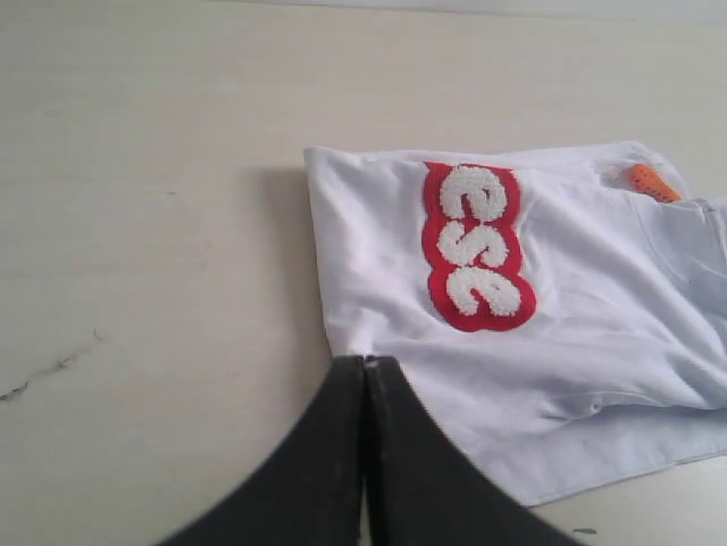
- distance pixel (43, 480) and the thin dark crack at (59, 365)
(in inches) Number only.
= 2.3
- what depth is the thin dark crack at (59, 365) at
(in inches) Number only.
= 11.6
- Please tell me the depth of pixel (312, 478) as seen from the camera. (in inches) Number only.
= 2.9
